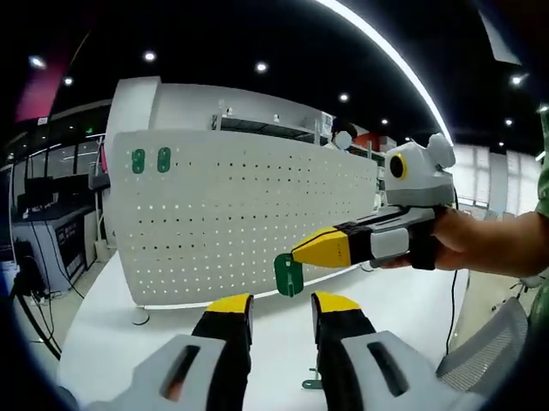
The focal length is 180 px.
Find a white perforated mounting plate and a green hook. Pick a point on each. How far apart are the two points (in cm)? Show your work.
White perforated mounting plate: at (240, 214), depth ~ 35.5 cm
Green hook: at (288, 274), depth ~ 14.7 cm
Gap across the image ~ 9.6 cm
Depth gap = 35.5 - 14.7 = 20.8 cm
Distance = sqrt(gap across the image**2 + depth gap**2) = sqrt(9.6**2 + 20.8**2) = 22.9 cm
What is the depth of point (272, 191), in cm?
37.9
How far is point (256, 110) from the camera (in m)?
2.72
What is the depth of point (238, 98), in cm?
253.8
